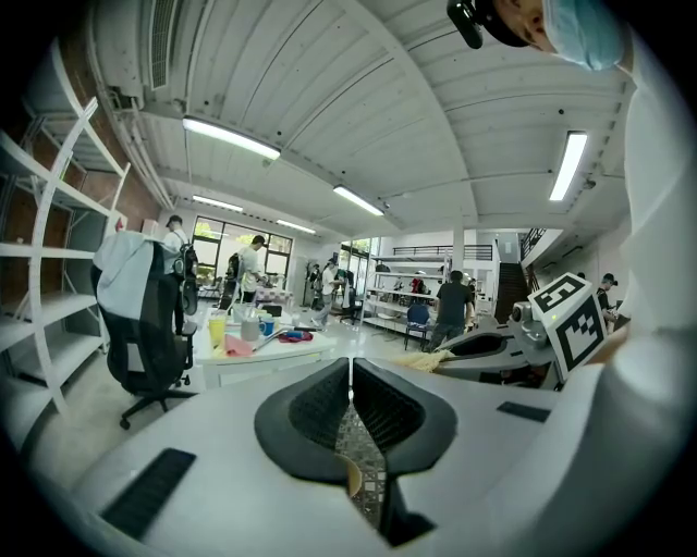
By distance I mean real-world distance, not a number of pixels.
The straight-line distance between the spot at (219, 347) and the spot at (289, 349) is 1 ft.
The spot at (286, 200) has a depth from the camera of 12 ft.
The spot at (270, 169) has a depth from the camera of 8 ft.
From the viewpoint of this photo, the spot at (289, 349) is 2 ft away.
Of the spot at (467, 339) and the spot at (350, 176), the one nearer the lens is the spot at (467, 339).
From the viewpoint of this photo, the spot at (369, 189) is 10 ft away.
